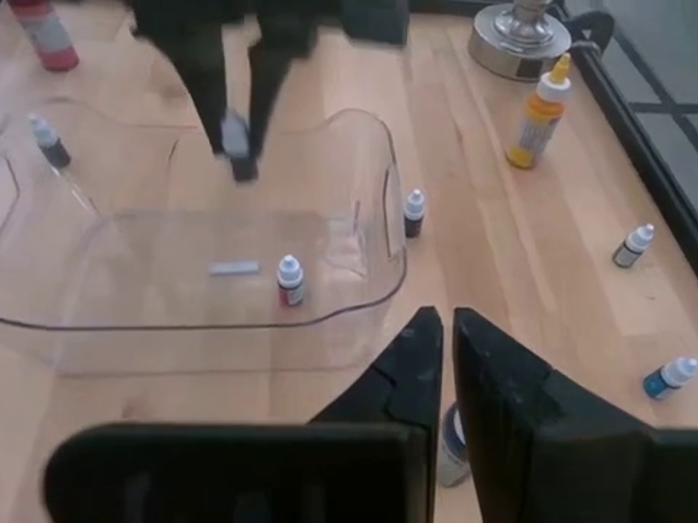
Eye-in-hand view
[request] Camera-to-spot at pixel (653, 128) range?
[reply] 2.020 m.
[request] What is the depth separation between the spot at pixel (45, 334) and the spot at pixel (83, 236), the farther of the two?
[reply] 0.120 m.
[request] If you measured from the camera, would the spot at pixel (85, 238) or the spot at pixel (194, 150) be closer?
[reply] The spot at pixel (85, 238).
